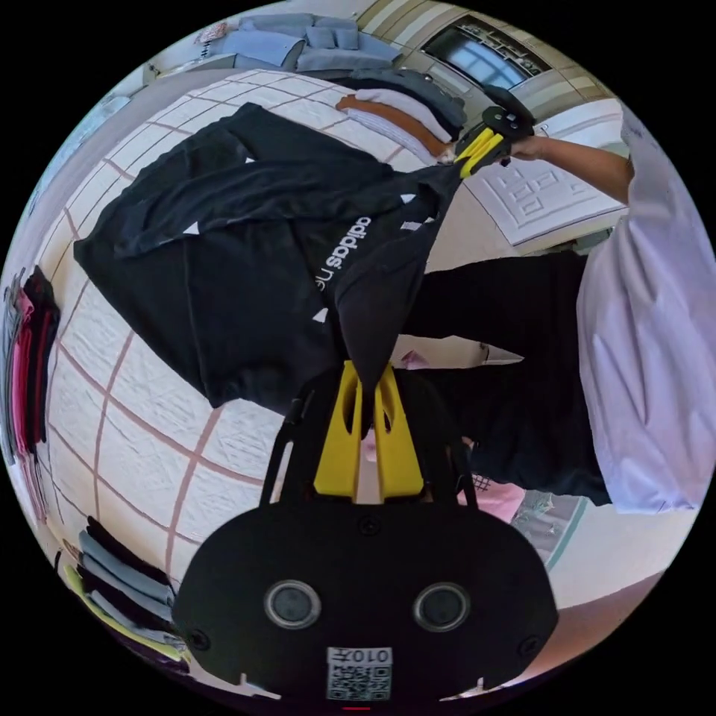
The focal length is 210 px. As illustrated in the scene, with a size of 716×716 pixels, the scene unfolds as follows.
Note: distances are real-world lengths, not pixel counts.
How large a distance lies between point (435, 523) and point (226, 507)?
1.114ft

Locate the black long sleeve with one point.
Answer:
(246, 246)

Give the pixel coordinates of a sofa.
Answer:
(298, 41)

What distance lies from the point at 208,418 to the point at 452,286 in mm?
424

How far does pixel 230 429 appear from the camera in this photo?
0.241 meters

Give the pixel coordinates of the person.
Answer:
(641, 335)

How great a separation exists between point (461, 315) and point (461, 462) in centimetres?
31.8

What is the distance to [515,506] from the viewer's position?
47.4 cm

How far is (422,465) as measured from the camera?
0.067 meters

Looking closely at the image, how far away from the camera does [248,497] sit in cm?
25.2

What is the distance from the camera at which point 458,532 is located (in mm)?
42

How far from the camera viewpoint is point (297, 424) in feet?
0.267

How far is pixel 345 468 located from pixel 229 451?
0.847ft

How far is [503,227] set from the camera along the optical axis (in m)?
1.411

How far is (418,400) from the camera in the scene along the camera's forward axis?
0.092 m

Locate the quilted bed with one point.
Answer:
(112, 418)

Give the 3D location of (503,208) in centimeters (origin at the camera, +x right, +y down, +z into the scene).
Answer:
(122.3, -136.4, 124.3)

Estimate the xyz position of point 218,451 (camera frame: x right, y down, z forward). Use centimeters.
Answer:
(-19.5, 11.6, 23.1)

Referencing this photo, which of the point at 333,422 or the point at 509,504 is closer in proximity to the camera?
the point at 333,422

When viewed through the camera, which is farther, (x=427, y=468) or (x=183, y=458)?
(x=183, y=458)
